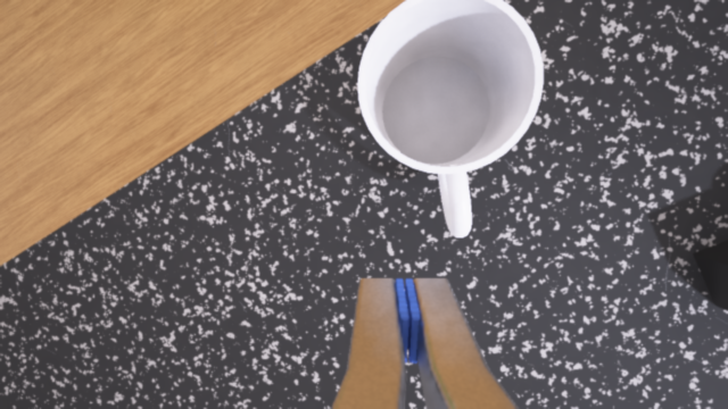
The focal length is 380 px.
In this picture, how far from the camera is the mug at pixel (x=451, y=90)? Use metres. 0.245 m.
I want to know how far the point at (x=199, y=116) is from the camera. Use metres. 1.035 m.
i need the depth for the point at (x=611, y=197)
Use metres. 0.244 m.
Of the point at (x=429, y=43) and the point at (x=504, y=303), which one is farther from the camera? The point at (x=504, y=303).
